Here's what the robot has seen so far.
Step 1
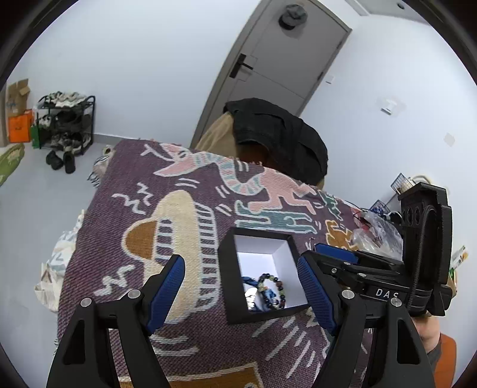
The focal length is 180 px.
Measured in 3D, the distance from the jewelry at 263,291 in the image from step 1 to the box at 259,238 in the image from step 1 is 0.077 m.
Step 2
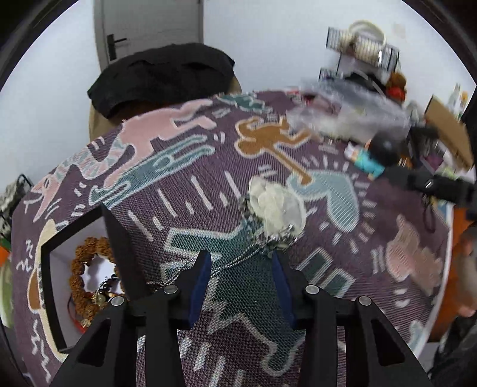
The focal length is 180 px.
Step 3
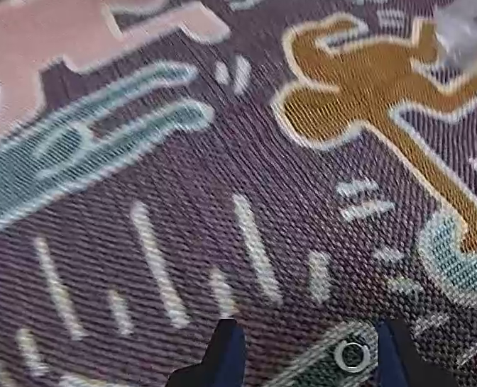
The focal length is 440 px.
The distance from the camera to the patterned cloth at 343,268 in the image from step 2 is 0.172 m.
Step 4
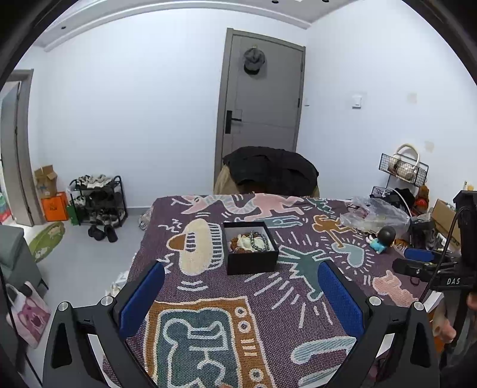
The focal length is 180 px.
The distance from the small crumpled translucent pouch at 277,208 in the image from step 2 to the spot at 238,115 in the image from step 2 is 0.256 m.
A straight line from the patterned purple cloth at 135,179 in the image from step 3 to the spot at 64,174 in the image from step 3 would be 0.039 m long.
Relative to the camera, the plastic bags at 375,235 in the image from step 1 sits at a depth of 0.482 m.
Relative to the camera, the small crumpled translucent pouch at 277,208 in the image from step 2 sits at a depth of 0.192 m.
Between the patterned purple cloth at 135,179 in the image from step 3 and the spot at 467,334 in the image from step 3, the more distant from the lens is the patterned purple cloth at 135,179 in the image from step 3.
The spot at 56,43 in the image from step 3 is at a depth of 0.282 m.
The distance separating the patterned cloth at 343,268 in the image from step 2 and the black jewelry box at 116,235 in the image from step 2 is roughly 0.234 m.
